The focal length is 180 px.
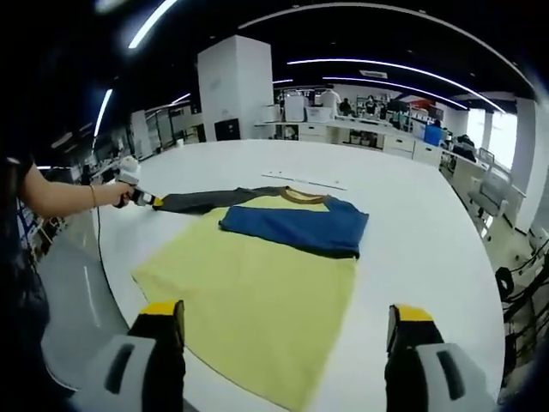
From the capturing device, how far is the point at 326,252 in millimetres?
294

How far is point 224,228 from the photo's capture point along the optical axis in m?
0.363

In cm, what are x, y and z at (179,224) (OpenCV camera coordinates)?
(-25.5, 1.1, 39.8)

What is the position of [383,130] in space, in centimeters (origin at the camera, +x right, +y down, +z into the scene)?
(139.1, -123.3, 197.4)

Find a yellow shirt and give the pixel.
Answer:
(257, 292)

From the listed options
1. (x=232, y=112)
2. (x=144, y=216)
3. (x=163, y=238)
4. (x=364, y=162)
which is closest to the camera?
(x=163, y=238)

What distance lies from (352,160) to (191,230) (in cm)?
65.7

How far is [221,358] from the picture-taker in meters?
0.162

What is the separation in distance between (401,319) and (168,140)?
251.62 inches

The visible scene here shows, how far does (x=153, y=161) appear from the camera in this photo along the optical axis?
115.7 centimetres

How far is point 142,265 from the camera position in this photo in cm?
28.7

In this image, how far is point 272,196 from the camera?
1.519 ft

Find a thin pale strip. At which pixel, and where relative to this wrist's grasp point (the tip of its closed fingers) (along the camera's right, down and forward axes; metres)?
(304, 180), offset (0.059, -0.177, 0.424)

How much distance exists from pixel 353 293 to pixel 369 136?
4634 mm

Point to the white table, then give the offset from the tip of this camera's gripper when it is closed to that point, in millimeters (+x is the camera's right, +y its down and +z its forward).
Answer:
[412,240], offset (255, -12, 173)

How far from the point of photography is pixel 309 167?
64.0 cm

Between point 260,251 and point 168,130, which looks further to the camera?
point 168,130

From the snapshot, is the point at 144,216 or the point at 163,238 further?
the point at 144,216

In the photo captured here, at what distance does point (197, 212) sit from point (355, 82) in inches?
248.55

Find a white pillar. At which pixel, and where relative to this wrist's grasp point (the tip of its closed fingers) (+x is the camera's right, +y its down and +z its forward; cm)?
(233, 90), offset (-78.1, -210.4, 212.4)

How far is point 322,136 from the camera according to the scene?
85.47 inches
